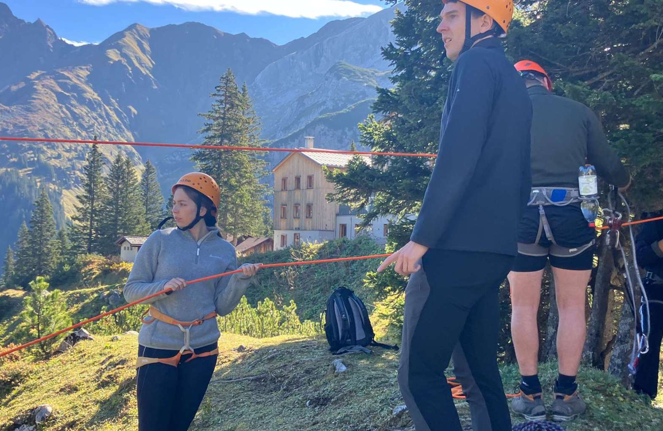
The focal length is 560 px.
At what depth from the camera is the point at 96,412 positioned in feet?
28.7

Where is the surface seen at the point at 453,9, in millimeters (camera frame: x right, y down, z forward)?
(634, -1070, 2952)

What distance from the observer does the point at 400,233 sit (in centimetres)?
1055

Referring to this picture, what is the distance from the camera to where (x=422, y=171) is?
1117 centimetres

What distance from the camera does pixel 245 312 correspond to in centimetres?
1763

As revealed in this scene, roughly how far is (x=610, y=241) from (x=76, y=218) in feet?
195

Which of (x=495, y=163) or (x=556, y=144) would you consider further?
(x=556, y=144)

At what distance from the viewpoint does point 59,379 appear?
11.6m

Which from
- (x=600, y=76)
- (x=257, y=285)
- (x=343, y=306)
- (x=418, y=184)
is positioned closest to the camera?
(x=600, y=76)

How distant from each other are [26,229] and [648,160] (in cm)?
7752

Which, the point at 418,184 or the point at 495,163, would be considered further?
the point at 418,184

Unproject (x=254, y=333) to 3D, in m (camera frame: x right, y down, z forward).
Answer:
(-2.19, 3.36, 15.82)

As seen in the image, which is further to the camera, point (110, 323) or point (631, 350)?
point (110, 323)

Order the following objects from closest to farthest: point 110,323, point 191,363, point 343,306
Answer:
point 191,363
point 343,306
point 110,323

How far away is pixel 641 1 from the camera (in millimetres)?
5452

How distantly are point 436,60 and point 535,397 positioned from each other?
8.80m

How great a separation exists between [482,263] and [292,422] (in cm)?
419

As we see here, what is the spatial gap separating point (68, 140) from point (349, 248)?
30.3 m

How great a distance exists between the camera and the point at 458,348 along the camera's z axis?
2.81 metres

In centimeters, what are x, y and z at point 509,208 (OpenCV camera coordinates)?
(84, -3, 262)

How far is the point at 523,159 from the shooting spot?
2773mm

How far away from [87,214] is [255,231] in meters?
18.6

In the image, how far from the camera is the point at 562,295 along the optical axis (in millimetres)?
4119
